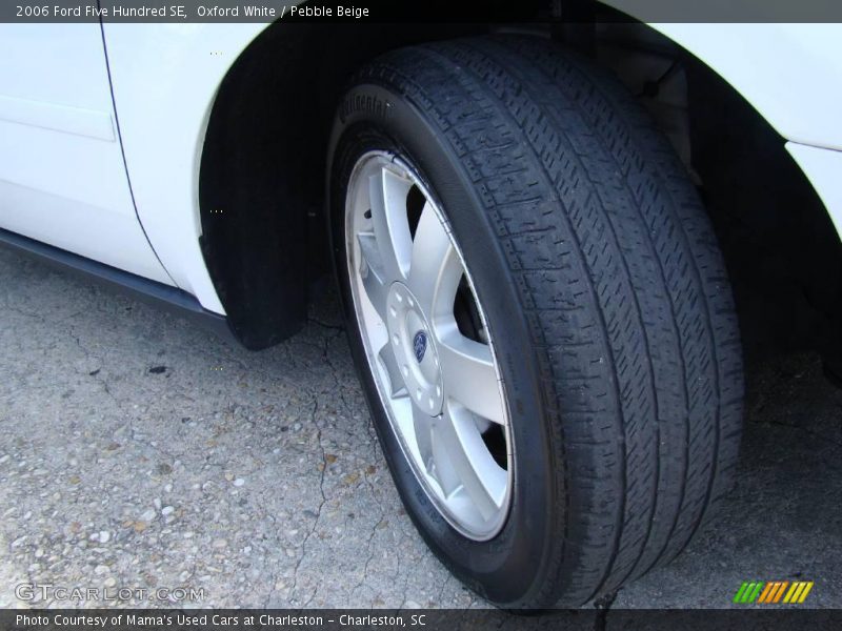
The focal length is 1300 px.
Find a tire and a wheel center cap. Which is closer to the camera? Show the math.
Tire: at (560, 309), depth ≈ 134.8 cm
Wheel center cap: at (414, 349), depth ≈ 168.5 cm
Comparison: 134.8 < 168.5
Closer to the camera: tire
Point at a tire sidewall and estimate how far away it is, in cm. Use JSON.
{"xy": [508, 336], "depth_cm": 139.1}
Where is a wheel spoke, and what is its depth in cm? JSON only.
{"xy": [391, 224], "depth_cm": 166.4}
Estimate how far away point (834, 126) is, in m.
1.188
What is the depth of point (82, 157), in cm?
179.8
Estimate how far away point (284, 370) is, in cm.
213.3
